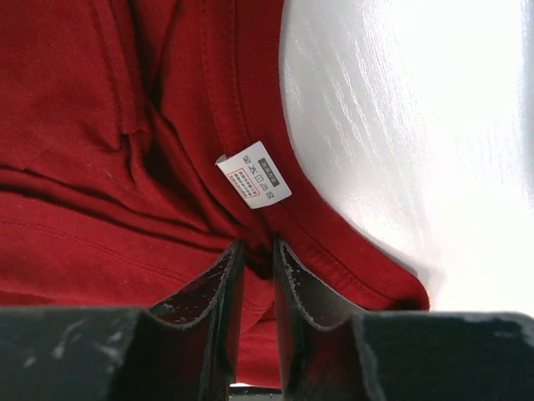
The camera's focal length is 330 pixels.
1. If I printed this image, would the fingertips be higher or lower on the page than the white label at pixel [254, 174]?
Lower.
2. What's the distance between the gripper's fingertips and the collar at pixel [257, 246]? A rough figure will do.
3 millimeters.
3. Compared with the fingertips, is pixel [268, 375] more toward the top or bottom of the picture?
Bottom.
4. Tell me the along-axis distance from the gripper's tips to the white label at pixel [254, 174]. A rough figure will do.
7 millimeters.
